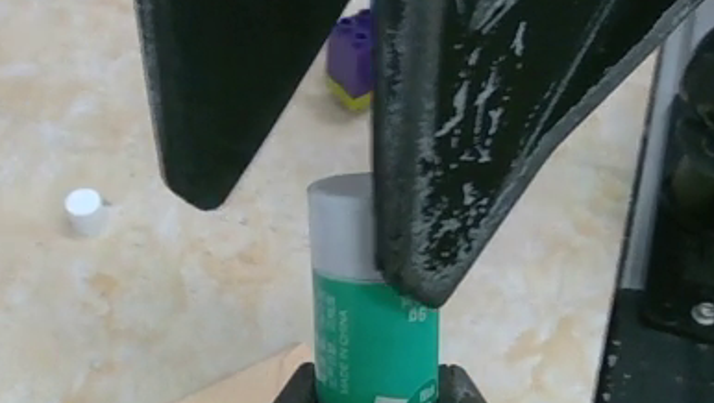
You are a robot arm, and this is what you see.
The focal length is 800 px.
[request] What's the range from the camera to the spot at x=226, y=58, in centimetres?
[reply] 14.3 centimetres.
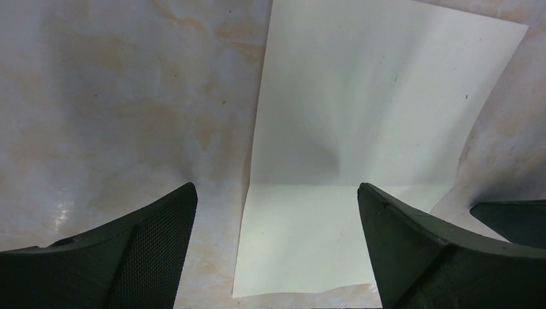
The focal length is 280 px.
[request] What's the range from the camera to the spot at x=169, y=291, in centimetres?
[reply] 11.2 centimetres.
